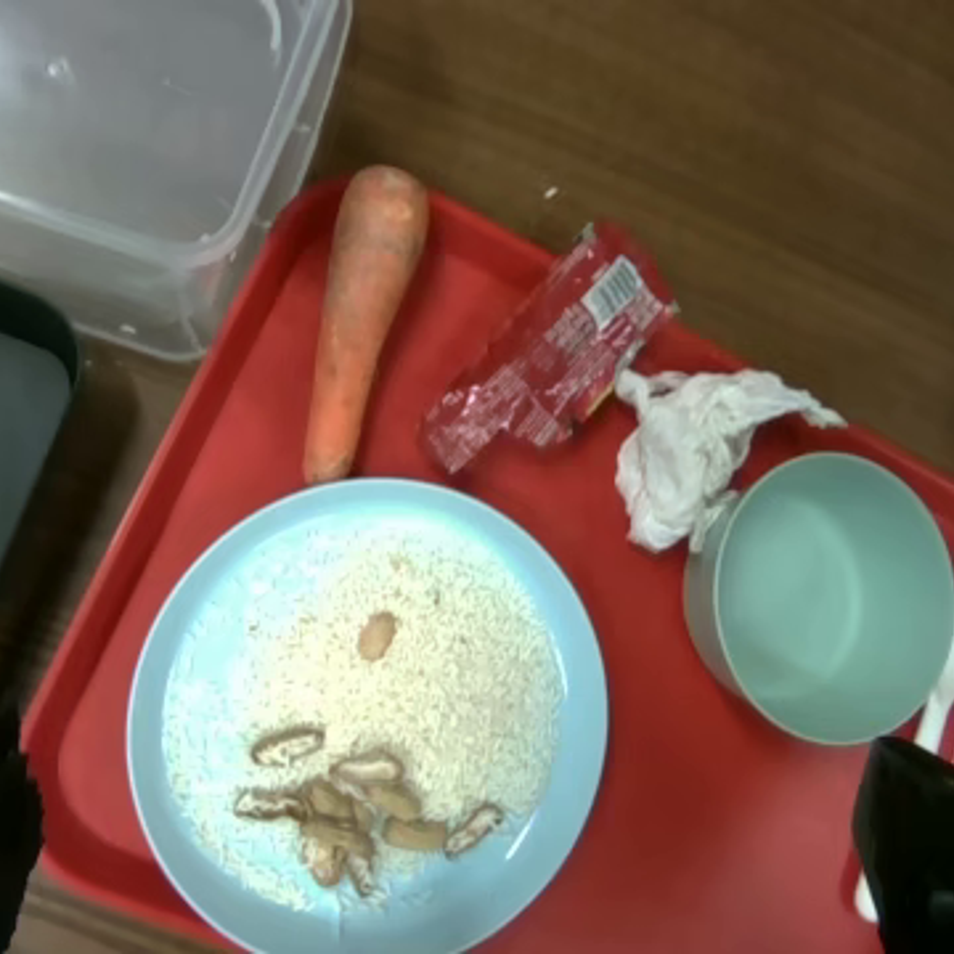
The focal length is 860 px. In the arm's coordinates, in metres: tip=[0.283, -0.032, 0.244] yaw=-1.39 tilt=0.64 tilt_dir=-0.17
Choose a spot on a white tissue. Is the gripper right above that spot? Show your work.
White tissue: at (700, 412)
Going straight down, the gripper lands at: (284, 650)
Offset right in the image ≈ 0.170 m
Offset up in the image ≈ 0.100 m
Image right, in the arm's axes = (cos(yaw), sin(yaw)) = (cos(-1.39), sin(-1.39)) = (0.180, -0.984)
Image up, in the arm's axes = (-sin(yaw), cos(yaw)) = (0.984, 0.180)
Move = offset right × image right + offset up × image up = 0.170 × (0.180, -0.984) + 0.100 × (0.984, 0.180) = (0.129, -0.149) m
Target = tip + move = (0.283, -0.032) + (0.129, -0.149) = (0.412, -0.181) m
Distance to move = √(0.129² + (-0.149)²) = 0.197 m
Lined up (within 0.02 m)? 0.197 ≥ 0.02, so no
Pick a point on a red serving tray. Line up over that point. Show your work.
Red serving tray: at (714, 862)
Going straight down, the gripper lands at: (284, 650)
Offset right in the image ≈ 0.189 m
Offset up in the image ≈ -0.094 m
Image right, in the arm's axes = (cos(yaw), sin(yaw)) = (cos(-1.39), sin(-1.39)) = (0.180, -0.984)
Image up, in the arm's axes = (-sin(yaw), cos(yaw)) = (0.984, 0.180)
Move = offset right × image right + offset up × image up = 0.189 × (0.180, -0.984) + (-0.094) × (0.984, 0.180) = (-0.058, -0.203) m
Target = tip + move = (0.283, -0.032) + (-0.058, -0.203) = (0.225, -0.235) m
Distance to move = √((-0.058)² + (-0.203)²) = 0.211 m
Lined up before moving (within 0.02 m)? 0.211 ≥ 0.02, so no
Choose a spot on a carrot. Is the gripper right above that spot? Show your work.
Carrot: at (382, 208)
Going straight down, the gripper lands at: (284, 650)
Offset right in the image ≈ 0.030 m
Offset up in the image ≈ 0.169 m
Image right, in the arm's axes = (cos(yaw), sin(yaw)) = (cos(-1.39), sin(-1.39)) = (0.180, -0.984)
Image up, in the arm's axes = (-sin(yaw), cos(yaw)) = (0.984, 0.180)
Move = offset right × image right + offset up × image up = 0.030 × (0.180, -0.984) + 0.169 × (0.984, 0.180) = (0.172, 0.001) m
Target = tip + move = (0.283, -0.032) + (0.172, 0.001) = (0.455, -0.031) m
Distance to move = √(0.172² + 0.001²) = 0.172 m
Lined up (within 0.02 m)? 0.172 ≥ 0.02, so no
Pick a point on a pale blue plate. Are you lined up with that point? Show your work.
Pale blue plate: at (473, 891)
Going straight down, the gripper lands at: (284, 650)
Offset right in the image ≈ 0.076 m
Offset up in the image ≈ -0.094 m
Image right, in the arm's axes = (cos(yaw), sin(yaw)) = (cos(-1.39), sin(-1.39)) = (0.180, -0.984)
Image up, in the arm's axes = (-sin(yaw), cos(yaw)) = (0.984, 0.180)
Move = offset right × image right + offset up × image up = 0.076 × (0.180, -0.984) + (-0.094) × (0.984, 0.180) = (-0.079, -0.092) m
Target = tip + move = (0.283, -0.032) + (-0.079, -0.092) = (0.204, -0.124) m
Distance to move = √((-0.079)² + (-0.092)²) = 0.121 m
Lined up (within 0.02 m)? 0.121 ≥ 0.02, so no
